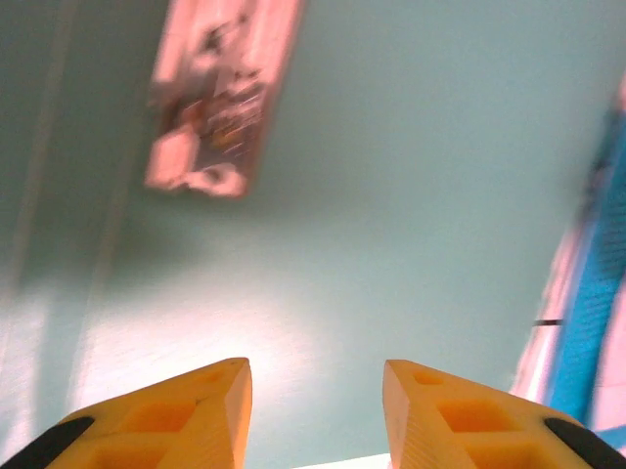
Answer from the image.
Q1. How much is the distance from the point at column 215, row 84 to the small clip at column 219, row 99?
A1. 0.004 meters.

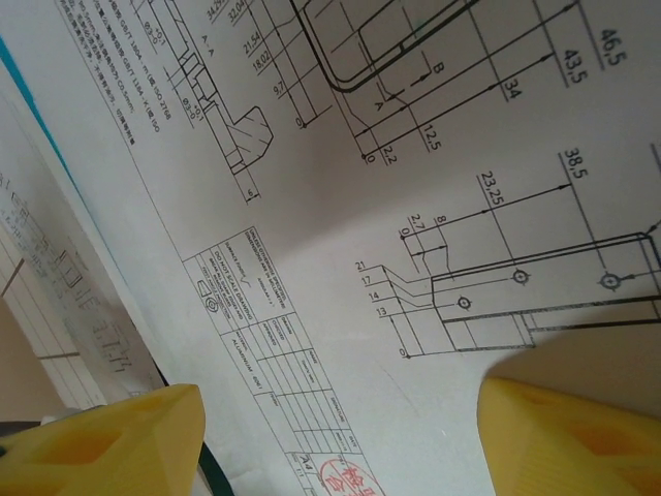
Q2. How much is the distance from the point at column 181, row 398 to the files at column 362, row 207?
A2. 0.056 meters.

